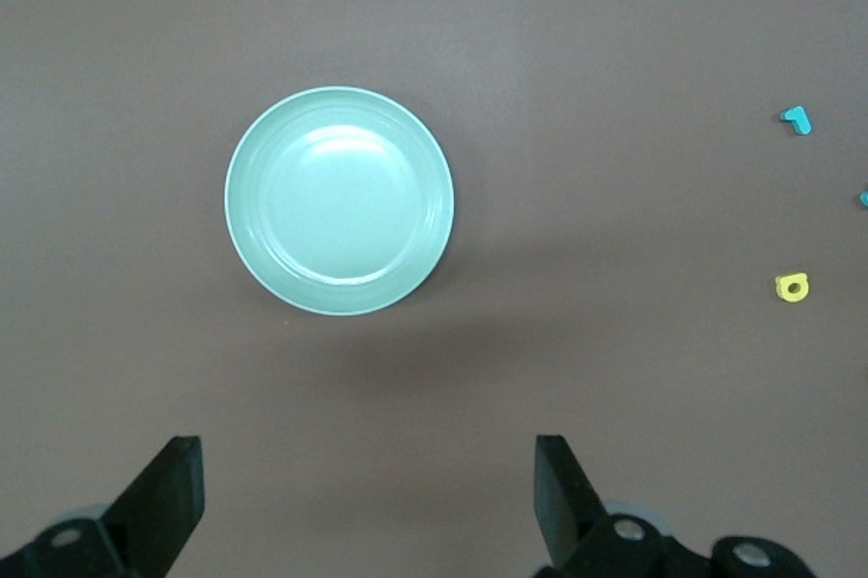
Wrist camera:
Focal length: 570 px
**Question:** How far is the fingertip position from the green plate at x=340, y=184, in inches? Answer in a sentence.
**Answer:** The green plate at x=340, y=184 sits 14.1 inches from the gripper's fingertips.

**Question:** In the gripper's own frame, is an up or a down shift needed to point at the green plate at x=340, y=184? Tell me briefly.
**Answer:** You'd move up.

